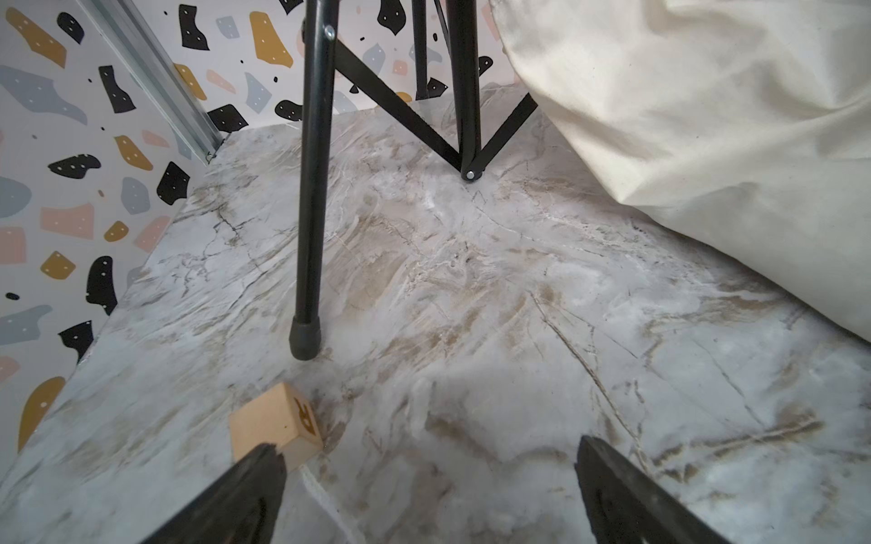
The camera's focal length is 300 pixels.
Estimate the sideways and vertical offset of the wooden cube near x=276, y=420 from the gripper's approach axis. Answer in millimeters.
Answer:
71 mm left, 29 mm down.
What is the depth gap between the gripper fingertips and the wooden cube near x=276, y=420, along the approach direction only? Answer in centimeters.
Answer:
3.7 cm.
